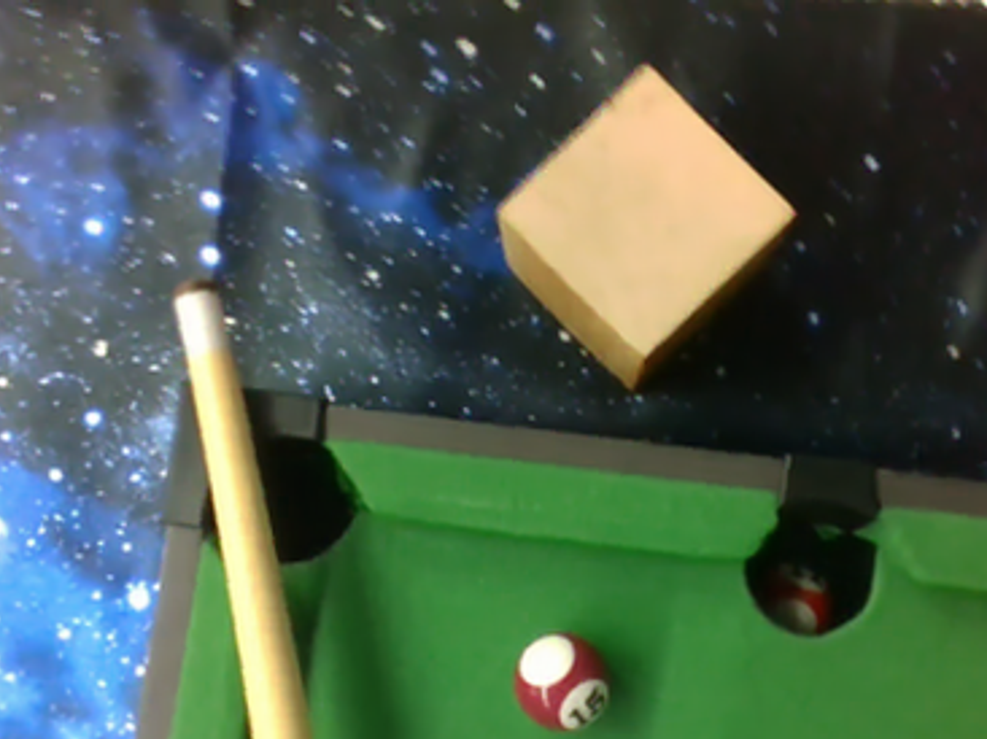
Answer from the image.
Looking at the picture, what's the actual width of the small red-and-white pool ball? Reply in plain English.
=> 2.2cm wide.
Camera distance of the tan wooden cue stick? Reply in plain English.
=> I'd say 29.9cm.
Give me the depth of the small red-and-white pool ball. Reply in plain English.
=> About 30.1cm from the camera.
